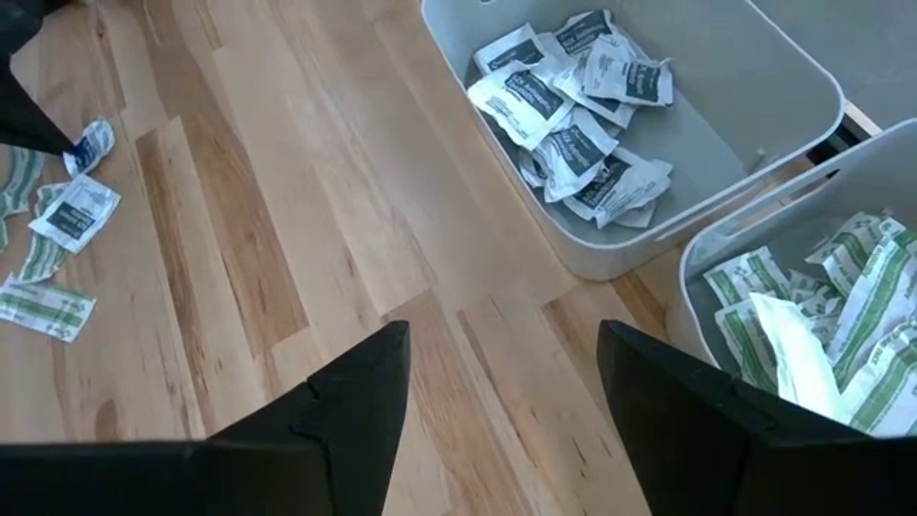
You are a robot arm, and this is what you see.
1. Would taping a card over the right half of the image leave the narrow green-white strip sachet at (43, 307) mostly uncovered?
yes
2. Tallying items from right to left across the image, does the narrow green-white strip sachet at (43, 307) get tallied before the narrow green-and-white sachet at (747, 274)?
no
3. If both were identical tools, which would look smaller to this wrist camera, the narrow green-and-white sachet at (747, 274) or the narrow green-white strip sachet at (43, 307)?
the narrow green-white strip sachet
